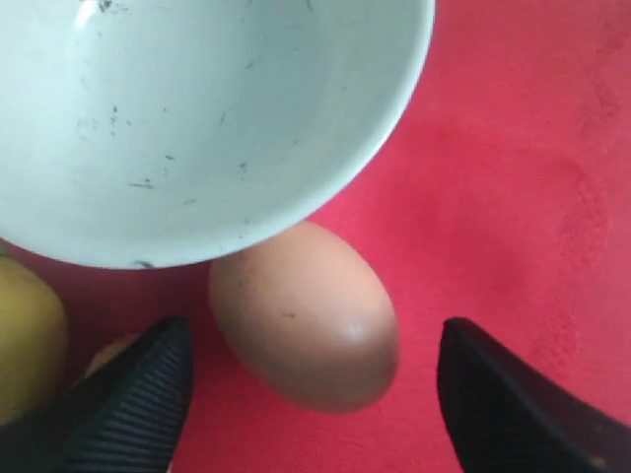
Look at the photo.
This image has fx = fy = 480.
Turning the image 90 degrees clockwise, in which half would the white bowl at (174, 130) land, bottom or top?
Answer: Top
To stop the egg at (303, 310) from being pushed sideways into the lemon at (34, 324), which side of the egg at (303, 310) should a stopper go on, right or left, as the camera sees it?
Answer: Left
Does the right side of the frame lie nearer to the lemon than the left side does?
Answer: No
